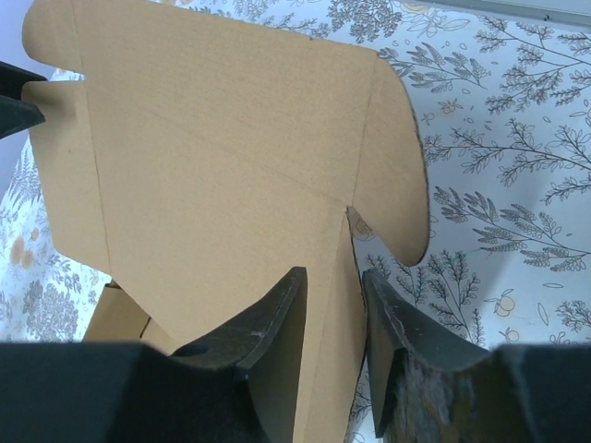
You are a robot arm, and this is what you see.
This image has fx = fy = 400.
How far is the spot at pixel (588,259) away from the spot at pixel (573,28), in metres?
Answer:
0.16m
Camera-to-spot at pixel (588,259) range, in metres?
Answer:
0.22m
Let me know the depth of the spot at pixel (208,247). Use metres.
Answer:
0.24m
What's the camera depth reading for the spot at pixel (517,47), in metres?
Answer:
0.27m
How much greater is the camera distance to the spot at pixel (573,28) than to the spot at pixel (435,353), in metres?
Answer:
0.18m
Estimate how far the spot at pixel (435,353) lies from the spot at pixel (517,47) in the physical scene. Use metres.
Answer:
0.28m
